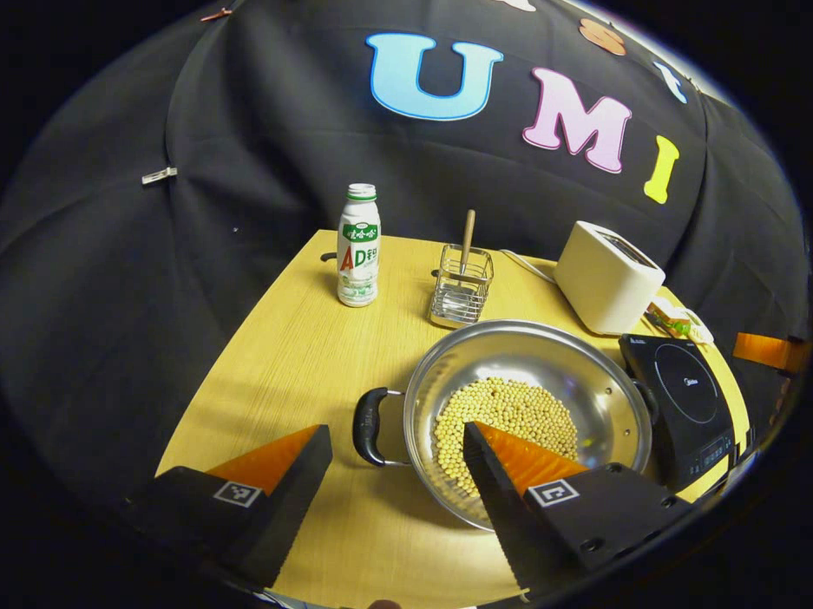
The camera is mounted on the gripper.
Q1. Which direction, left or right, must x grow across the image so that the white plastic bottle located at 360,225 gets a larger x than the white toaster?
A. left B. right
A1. A

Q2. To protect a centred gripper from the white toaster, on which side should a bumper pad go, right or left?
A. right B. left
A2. A

